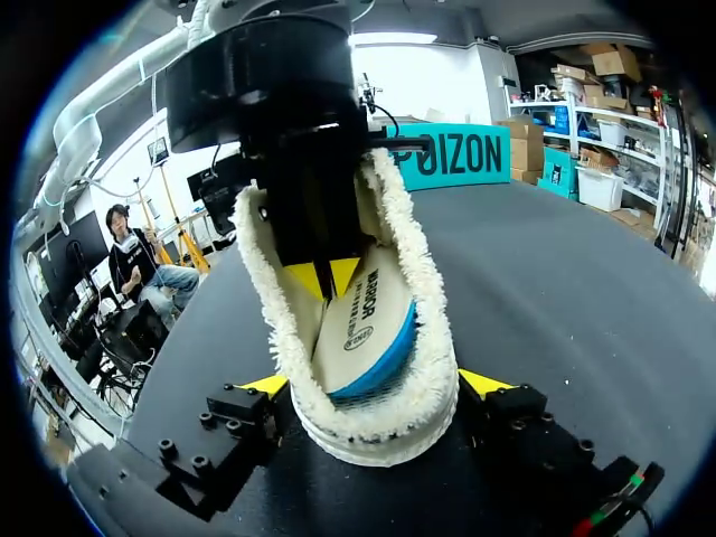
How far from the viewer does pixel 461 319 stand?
146 mm

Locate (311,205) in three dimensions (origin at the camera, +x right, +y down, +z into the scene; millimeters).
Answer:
(-34, -44, 123)

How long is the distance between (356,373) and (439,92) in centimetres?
349.9

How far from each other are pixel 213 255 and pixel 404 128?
11.348 feet

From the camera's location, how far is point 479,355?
120 millimetres

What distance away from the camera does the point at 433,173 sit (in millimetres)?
446

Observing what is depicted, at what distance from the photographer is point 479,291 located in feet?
0.544

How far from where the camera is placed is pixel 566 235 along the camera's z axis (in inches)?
8.71

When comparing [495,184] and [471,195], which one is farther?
[495,184]

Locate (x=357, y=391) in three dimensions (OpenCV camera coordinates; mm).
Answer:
(-6, 39, 79)

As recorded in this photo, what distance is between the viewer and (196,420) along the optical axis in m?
0.100

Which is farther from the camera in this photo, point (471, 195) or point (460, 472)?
point (471, 195)

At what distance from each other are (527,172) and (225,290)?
6.751 feet

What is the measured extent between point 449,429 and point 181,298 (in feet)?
7.065

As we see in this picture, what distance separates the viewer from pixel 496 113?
2.308 meters

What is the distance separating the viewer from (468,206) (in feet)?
1.115

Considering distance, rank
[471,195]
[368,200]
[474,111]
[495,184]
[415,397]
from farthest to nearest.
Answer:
[474,111]
[495,184]
[471,195]
[368,200]
[415,397]

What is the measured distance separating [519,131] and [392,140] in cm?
200.6

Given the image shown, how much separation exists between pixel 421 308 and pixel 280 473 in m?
0.098

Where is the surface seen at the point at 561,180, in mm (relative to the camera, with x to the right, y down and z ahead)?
(1201, -666, 1035)

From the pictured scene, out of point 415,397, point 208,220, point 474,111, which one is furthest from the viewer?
point 208,220

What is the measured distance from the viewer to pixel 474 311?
150mm

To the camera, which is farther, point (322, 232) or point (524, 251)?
point (524, 251)
